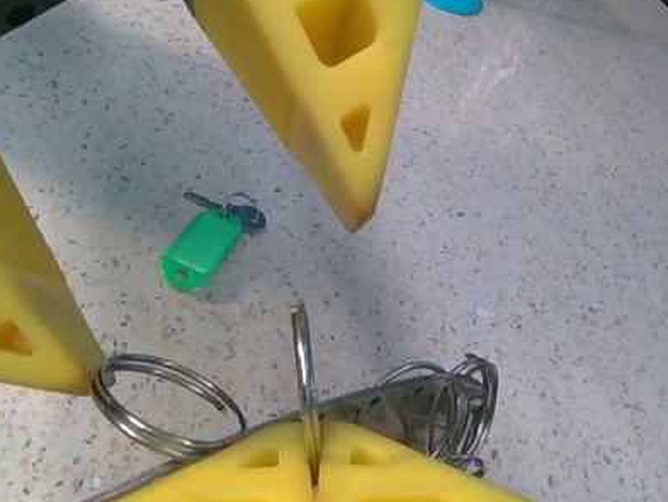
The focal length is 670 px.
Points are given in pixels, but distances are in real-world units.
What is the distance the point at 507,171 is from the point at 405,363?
6.73 inches

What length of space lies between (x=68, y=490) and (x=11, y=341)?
14.7 centimetres

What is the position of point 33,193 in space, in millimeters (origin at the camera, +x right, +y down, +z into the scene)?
(-128, -25, 277)

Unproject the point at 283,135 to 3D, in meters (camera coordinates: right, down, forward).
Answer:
(-0.009, -0.021, 0.117)

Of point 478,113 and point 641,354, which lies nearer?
point 641,354

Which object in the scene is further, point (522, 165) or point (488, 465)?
point (522, 165)

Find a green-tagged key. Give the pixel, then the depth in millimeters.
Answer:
[203,252], 283 millimeters

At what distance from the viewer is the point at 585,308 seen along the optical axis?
0.36 m

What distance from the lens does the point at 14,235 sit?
102 millimetres

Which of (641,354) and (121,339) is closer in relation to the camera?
(121,339)

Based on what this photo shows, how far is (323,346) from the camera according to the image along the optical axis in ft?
0.93

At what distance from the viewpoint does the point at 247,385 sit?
0.852 feet

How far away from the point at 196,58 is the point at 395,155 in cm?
12.7

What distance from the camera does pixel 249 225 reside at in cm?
30.7

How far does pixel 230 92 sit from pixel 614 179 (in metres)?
0.26

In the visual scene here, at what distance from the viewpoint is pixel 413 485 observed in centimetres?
7.4

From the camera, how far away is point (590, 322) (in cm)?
35.3

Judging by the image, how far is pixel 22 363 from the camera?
88mm
